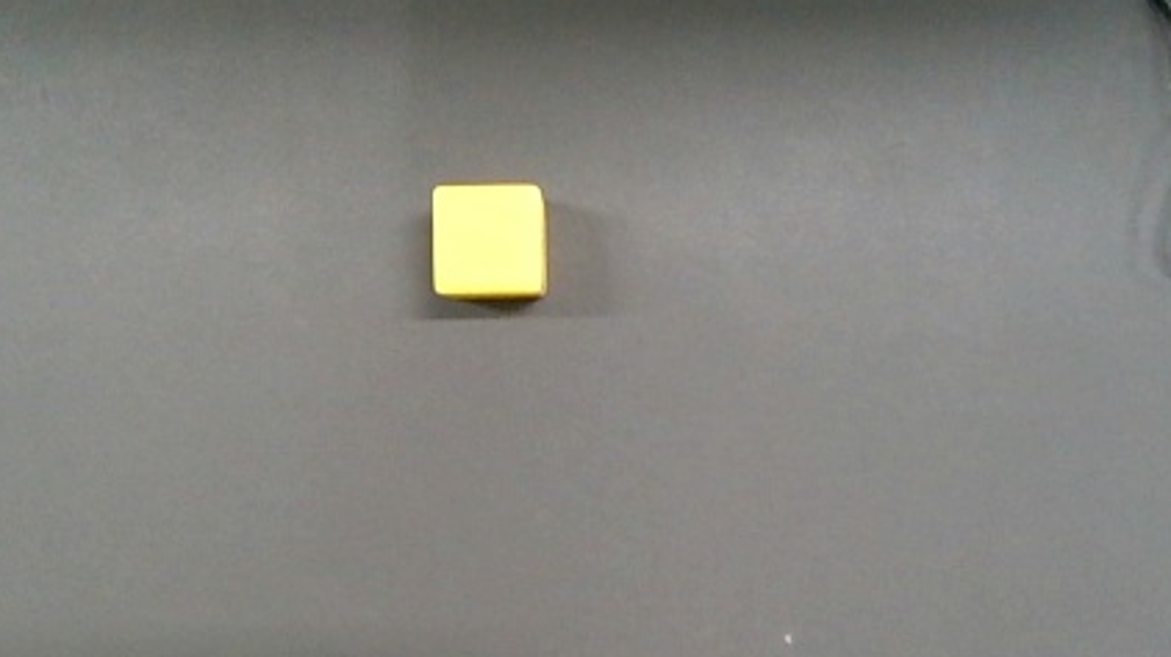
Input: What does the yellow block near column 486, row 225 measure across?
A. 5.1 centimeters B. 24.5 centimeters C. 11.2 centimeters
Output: A
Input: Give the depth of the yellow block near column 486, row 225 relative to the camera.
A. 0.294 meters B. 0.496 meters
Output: B
